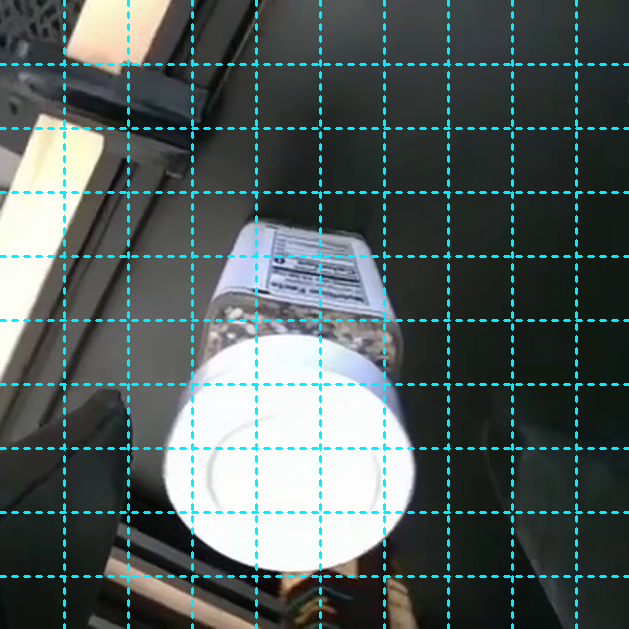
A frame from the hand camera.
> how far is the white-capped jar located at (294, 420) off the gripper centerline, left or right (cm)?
left: 0.4 centimeters
